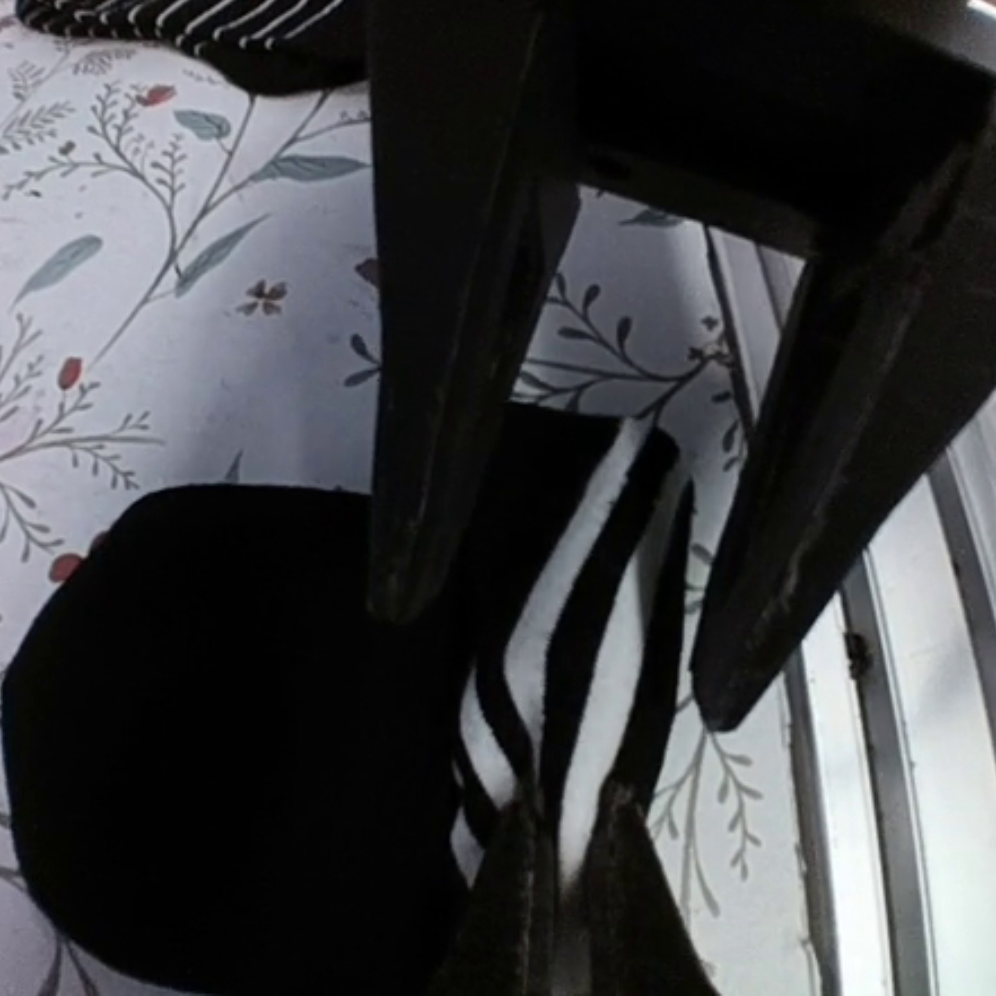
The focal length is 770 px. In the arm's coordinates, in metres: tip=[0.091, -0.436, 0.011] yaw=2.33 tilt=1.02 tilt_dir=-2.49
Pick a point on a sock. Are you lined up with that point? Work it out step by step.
Sock: pixel (272, 12)
Spot straight below the gripper: (555, 838)
Offset right in the image ≈ -0.097 m
Offset up in the image ≈ 0.228 m
Image right, in the arm's axes = (cos(yaw), sin(yaw)) = (cos(2.33), sin(2.33)) = (-0.688, 0.725)
Image up, in the arm's axes = (-sin(yaw), cos(yaw)) = (-0.725, -0.688)
Move = offset right · image right + offset up · image up = -0.097 · (-0.688, 0.725) + 0.228 · (-0.725, -0.688) = (-0.099, -0.227) m
New position = tip + move = (0.091, -0.436) + (-0.099, -0.227) = (-0.008, -0.663) m
Length of the move = √((-0.099)² + (-0.227)²) = 0.248 m
Lined up (within 0.02 m)? 0.248 ≥ 0.02, so no
